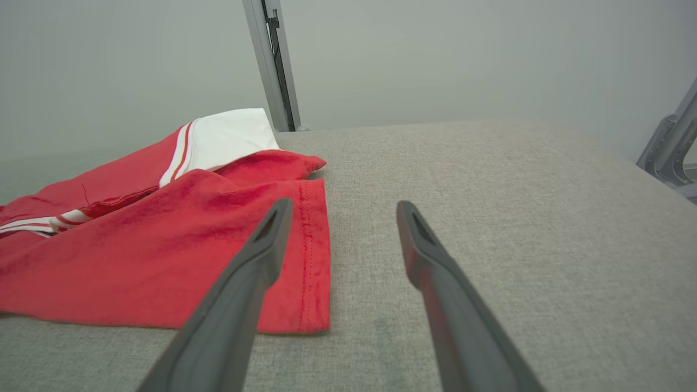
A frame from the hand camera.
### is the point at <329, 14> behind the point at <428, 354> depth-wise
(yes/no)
yes

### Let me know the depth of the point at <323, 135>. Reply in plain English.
The point at <323, 135> appears at a camera distance of 35.4 centimeters.

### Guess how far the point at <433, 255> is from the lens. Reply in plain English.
Along the camera's viewing axis, the point at <433, 255> is 8.0 centimeters out.

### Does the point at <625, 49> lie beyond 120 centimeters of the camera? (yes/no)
no

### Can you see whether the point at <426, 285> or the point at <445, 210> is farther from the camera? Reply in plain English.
Between the point at <445, 210> and the point at <426, 285>, the one that lies farther from the camera is the point at <445, 210>.

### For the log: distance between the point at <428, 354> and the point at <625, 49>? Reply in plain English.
Going straight from the point at <428, 354> to the point at <625, 49> covers 82.0 centimeters.

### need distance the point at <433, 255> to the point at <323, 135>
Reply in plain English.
The distance of the point at <433, 255> from the point at <323, 135> is about 29.5 centimeters.

